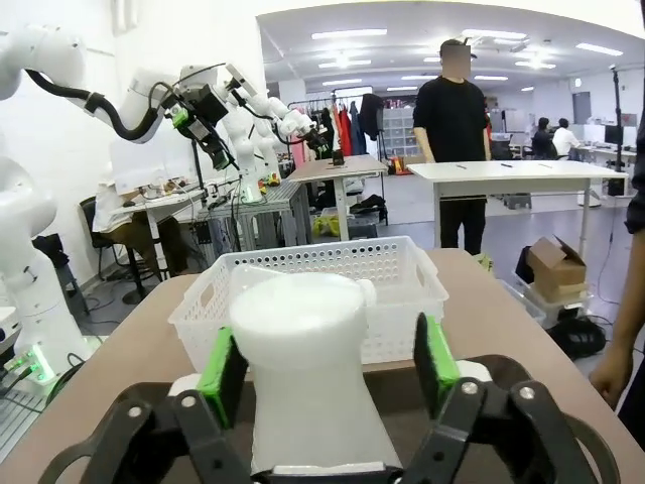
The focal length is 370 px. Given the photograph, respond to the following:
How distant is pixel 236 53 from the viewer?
3.167 metres

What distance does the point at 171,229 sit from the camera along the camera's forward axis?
2.685 meters

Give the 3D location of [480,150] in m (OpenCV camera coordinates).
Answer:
(1.017, -0.634, 2.069)

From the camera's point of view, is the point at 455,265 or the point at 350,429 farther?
the point at 455,265

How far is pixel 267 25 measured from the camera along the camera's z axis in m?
3.488

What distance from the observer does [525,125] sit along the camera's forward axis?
525.8 cm

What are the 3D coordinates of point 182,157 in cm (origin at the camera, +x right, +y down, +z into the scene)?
(-95.1, -68.0, 245.4)

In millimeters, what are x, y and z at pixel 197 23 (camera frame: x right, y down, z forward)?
(-1200, -2311, 3074)

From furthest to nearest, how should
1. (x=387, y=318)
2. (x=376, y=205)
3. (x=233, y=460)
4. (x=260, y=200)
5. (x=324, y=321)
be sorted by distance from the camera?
(x=376, y=205) → (x=260, y=200) → (x=387, y=318) → (x=324, y=321) → (x=233, y=460)

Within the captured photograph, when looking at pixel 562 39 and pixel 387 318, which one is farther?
pixel 562 39

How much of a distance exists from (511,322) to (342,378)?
1.301 ft

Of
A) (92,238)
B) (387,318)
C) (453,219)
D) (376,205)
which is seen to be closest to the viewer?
(387,318)

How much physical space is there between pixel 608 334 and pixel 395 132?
4988 mm

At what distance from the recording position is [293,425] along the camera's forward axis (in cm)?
11.8

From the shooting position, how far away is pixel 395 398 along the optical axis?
33.9 centimetres

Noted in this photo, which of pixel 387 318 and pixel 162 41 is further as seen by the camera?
pixel 162 41

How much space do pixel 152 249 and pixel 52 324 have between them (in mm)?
2032

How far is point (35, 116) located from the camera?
2.369m

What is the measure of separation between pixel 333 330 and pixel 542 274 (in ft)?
6.068

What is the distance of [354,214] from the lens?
12.971ft

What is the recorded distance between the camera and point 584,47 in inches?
147.33

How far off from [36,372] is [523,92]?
6.759m

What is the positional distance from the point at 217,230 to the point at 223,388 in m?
2.705
